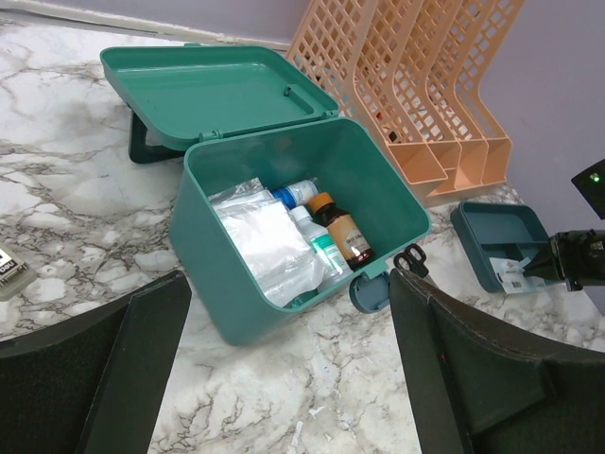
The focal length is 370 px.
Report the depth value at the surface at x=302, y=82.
Around 454 millimetres.
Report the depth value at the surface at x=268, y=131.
Around 343 millimetres.
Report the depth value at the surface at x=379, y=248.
Around 442 millimetres.
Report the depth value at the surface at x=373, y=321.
Around 445 millimetres.
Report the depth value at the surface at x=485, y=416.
Around 73 millimetres.
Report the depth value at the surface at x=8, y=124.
Around 366 millimetres.
